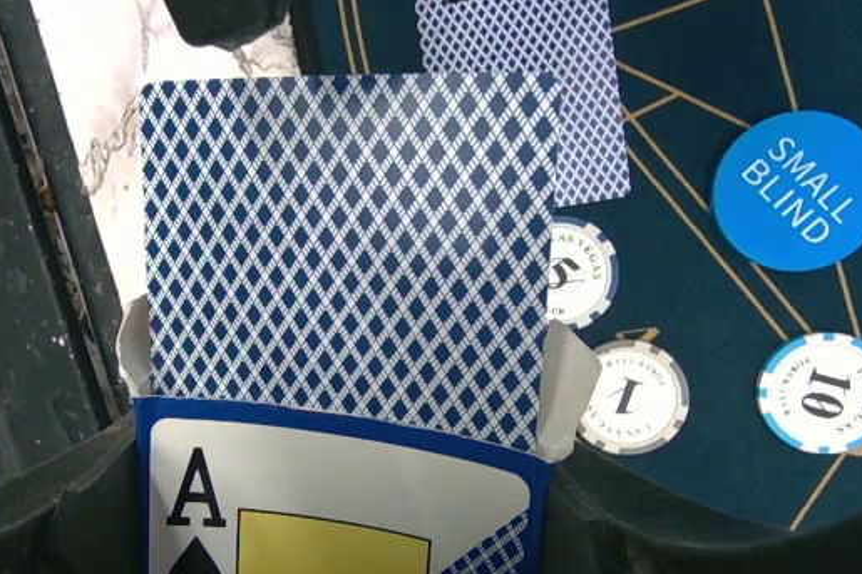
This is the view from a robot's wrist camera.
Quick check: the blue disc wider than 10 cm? No
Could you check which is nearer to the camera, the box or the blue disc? The box
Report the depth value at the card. Around 9.3 cm
